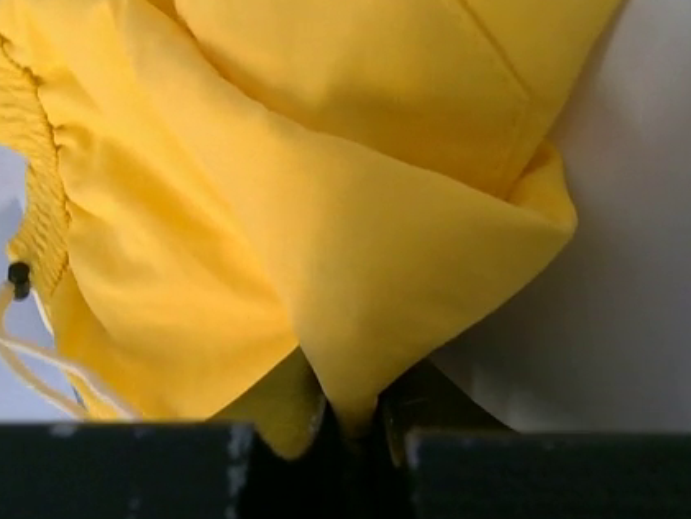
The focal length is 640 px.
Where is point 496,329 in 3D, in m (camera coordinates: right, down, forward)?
(0.031, 0.015, 0.130)

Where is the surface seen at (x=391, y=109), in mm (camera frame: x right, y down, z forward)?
(9, -30, 125)

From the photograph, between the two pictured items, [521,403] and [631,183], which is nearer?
[631,183]

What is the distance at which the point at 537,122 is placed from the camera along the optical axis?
0.382ft

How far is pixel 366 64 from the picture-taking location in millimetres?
123

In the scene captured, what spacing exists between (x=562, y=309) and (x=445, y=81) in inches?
1.90

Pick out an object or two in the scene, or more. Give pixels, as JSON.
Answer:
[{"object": "yellow shorts", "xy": [320, 142]}]

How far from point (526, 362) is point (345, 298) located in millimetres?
43

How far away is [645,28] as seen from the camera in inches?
3.41

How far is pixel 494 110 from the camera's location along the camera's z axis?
11.8 centimetres

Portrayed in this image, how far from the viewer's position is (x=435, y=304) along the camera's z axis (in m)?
0.11

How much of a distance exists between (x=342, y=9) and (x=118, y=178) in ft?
0.32

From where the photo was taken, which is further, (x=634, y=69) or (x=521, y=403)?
(x=521, y=403)

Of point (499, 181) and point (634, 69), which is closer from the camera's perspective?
point (634, 69)

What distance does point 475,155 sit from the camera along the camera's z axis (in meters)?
0.12

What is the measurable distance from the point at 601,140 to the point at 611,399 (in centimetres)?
4.6

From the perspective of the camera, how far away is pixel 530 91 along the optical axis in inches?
4.47

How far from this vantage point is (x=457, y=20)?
112 millimetres
